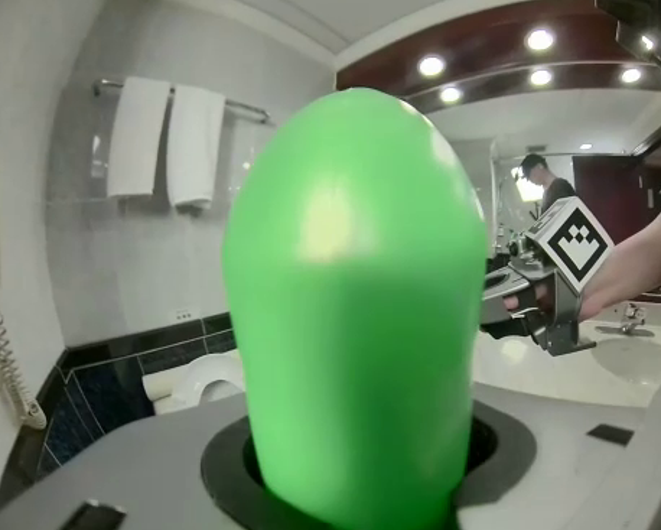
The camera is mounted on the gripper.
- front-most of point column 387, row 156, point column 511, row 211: point column 387, row 156
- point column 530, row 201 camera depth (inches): 68.9
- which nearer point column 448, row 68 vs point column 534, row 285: point column 534, row 285
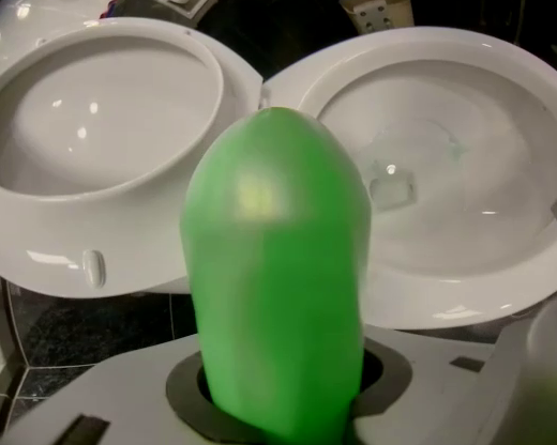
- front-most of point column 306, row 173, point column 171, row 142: point column 306, row 173
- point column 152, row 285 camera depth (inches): 4.5
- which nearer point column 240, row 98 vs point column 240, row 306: point column 240, row 306
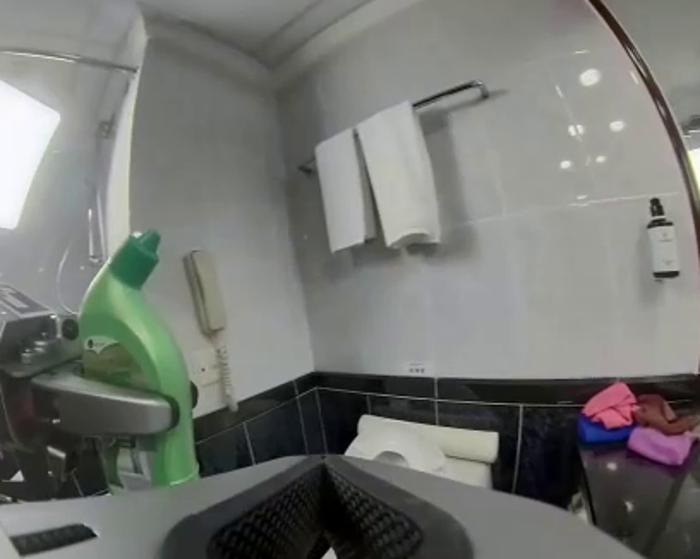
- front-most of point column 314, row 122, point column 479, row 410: point column 479, row 410
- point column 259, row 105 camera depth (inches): 37.0
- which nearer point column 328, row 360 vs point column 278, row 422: point column 278, row 422
